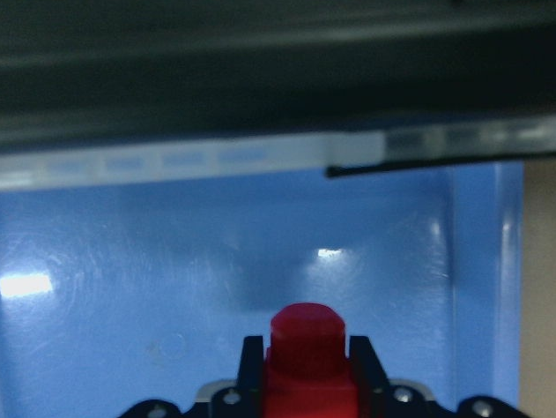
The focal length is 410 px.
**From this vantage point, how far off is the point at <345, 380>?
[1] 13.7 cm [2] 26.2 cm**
1

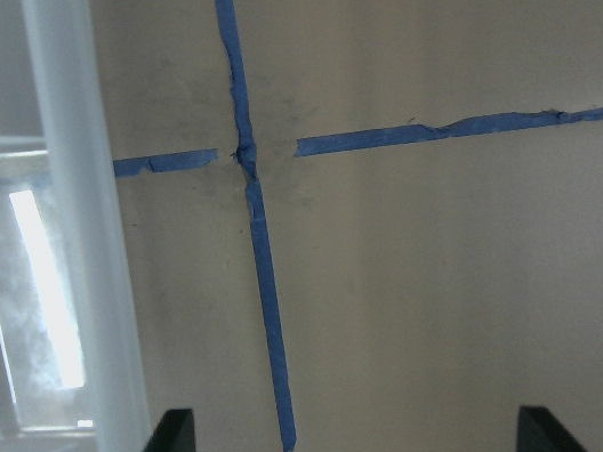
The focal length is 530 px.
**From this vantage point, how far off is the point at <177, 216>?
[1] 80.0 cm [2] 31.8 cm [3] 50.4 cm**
2

